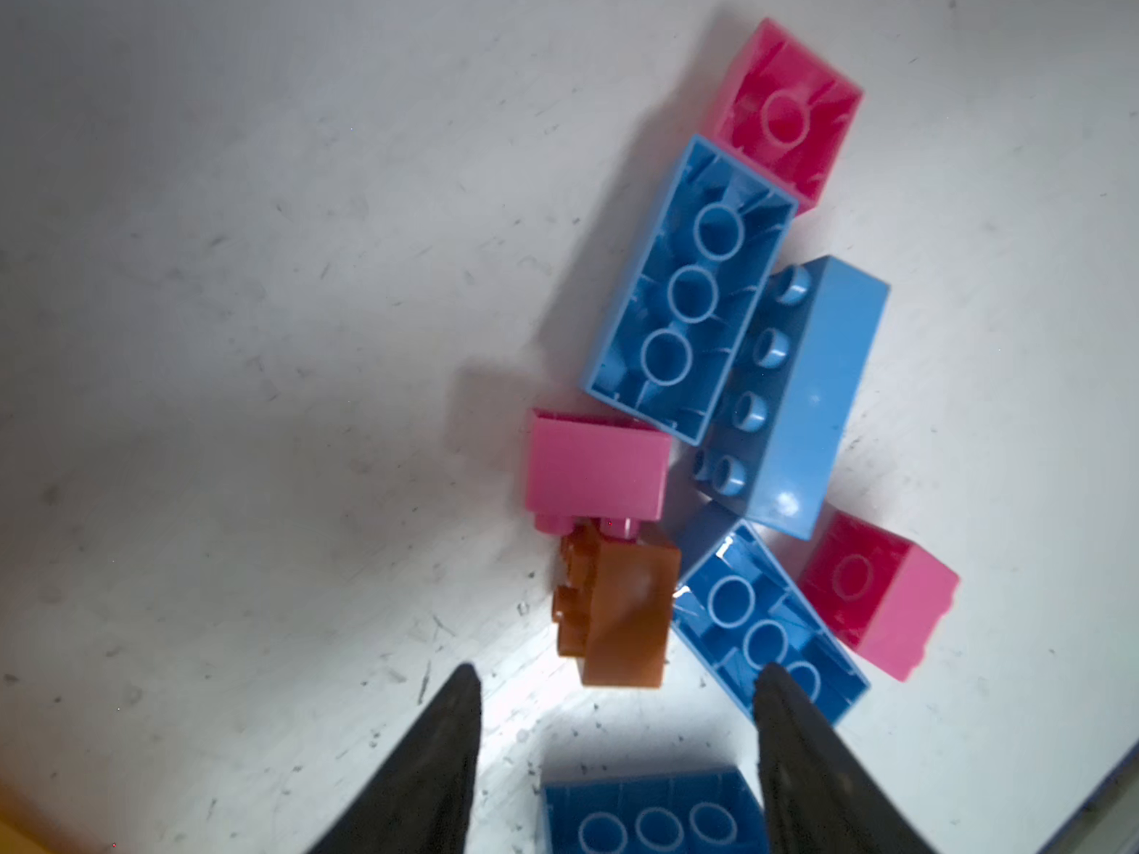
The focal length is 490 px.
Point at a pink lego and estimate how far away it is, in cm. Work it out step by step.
Pixel: (876, 586)
Edge pixels: (845, 644), (905, 539)
Size in the image = √((905 − 845)² + (644 − 539)²) = 121 px
True size ≈ 3.1 cm
Depth = focal length × true size / size in the image = 490 × 3.1 / 121 = 12.6 cm
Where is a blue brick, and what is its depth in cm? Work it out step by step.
Pixel: (746, 622)
Edge pixels: (705, 663), (800, 591)
Size in the image = √((800 − 705)² + (663 − 591)²) = 119 px
True size ≈ 3.2 cm
Depth = focal length × true size / size in the image = 490 × 3.2 / 119 = 13.2 cm
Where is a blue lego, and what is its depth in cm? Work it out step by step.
Pixel: (765, 462)
Edge pixels: (745, 517), (840, 261)
Size in the image = √((840 − 745)² + (517 − 261)²) = 273 px
True size ≈ 6.2 cm
Depth = focal length × true size / size in the image = 490 × 6.2 / 273 = 11.1 cm
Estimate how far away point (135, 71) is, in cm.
11.1
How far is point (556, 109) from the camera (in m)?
0.13
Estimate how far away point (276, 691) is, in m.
0.13
